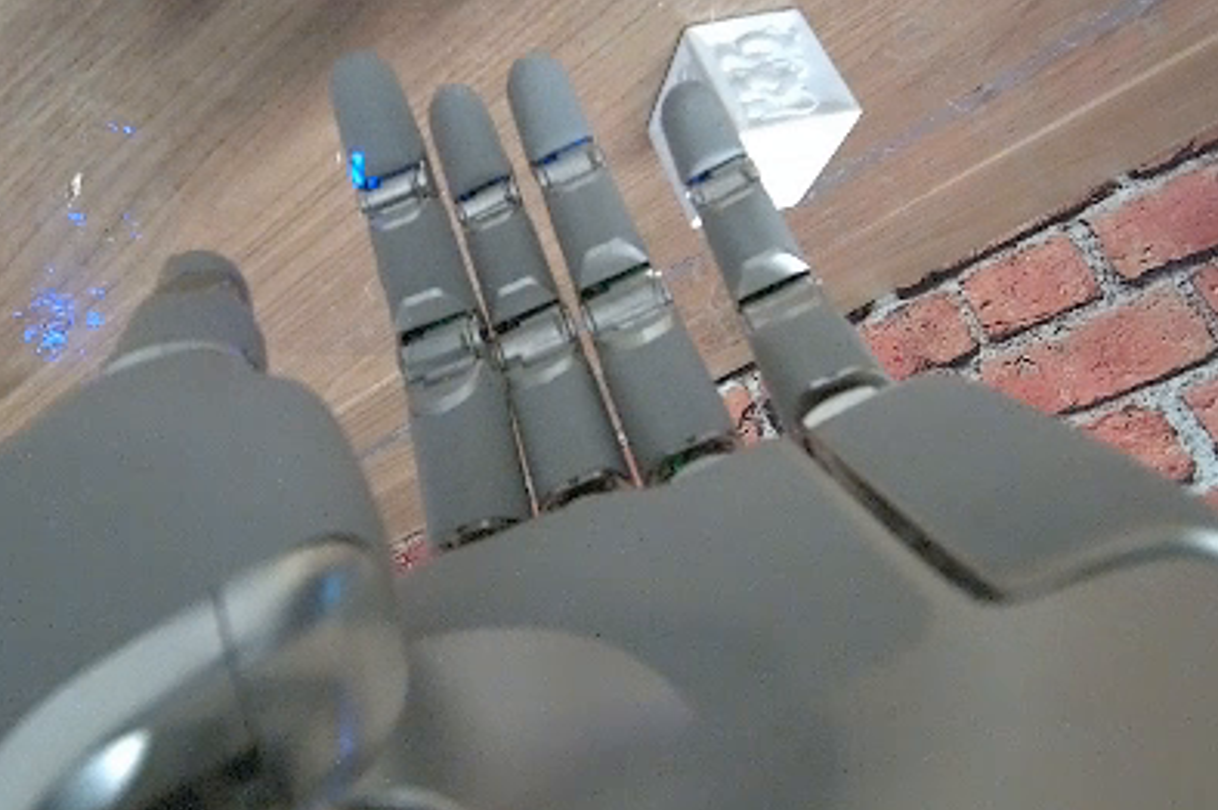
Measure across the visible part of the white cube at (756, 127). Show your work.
Real size ≈ 7.5 cm
Edge pixels: (706, 27), (793, 201)
Apparent size = √((793 - 706)² + (201 - 27)²) = 195 px
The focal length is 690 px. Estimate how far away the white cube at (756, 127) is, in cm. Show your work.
Distance from the camera = focal length · real size / apparent size = 690 · 7.5 / 195 = 26.5 cm
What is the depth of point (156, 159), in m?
0.241
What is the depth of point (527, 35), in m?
0.248
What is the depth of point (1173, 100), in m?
0.479
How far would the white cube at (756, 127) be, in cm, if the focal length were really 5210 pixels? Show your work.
Distance from the camera = focal length · real size / apparent size = 5210 · 7.5 / 195 = 200.4 cm
